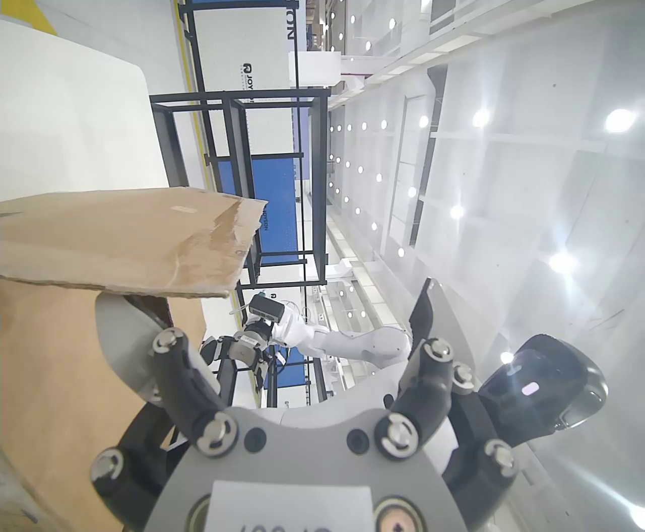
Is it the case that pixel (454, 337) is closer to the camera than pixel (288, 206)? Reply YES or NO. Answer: YES
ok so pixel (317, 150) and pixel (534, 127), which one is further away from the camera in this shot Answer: pixel (534, 127)
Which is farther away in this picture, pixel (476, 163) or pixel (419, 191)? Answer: pixel (419, 191)
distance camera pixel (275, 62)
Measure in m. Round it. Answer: ~2.4 m
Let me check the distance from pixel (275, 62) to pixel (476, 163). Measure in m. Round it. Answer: ~3.5 m
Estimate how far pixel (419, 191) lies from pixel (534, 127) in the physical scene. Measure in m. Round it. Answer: ~2.1 m
